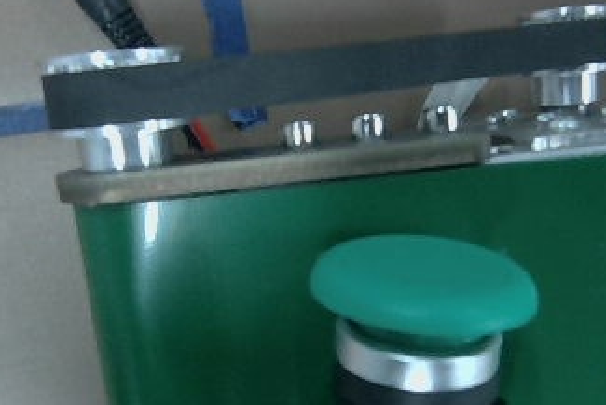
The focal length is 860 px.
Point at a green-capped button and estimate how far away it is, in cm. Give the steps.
Position in the image: (409, 284)
Endpoints: (312, 273), (536, 300)
Size in the image = √((536 - 312)² + (300 - 273)²) = 226 px
Physical size ≈ 4.3 cm
Depth = focal length × physical size / size in the image = 860 × 4.3 / 226 = 16.4 cm
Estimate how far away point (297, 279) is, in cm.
18.4
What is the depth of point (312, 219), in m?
0.181
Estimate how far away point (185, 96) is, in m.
0.176
